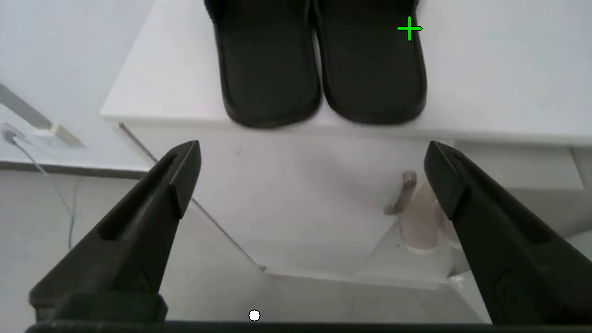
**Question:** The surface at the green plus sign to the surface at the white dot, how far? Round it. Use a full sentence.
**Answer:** Measured in 3D, the distance from the surface at the green plus sign to the surface at the white dot is 78 centimetres.

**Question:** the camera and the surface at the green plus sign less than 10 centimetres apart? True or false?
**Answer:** false

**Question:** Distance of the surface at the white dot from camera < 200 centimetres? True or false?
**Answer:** true

